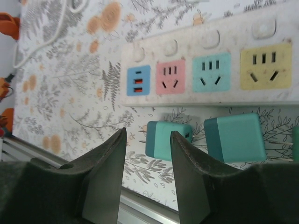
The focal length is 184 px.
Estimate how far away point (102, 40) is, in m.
0.299
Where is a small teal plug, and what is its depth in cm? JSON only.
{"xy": [166, 139], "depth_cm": 19.4}
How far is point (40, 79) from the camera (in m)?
0.420
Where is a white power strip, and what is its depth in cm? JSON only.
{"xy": [210, 70], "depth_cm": 16.6}
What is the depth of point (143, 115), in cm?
24.6
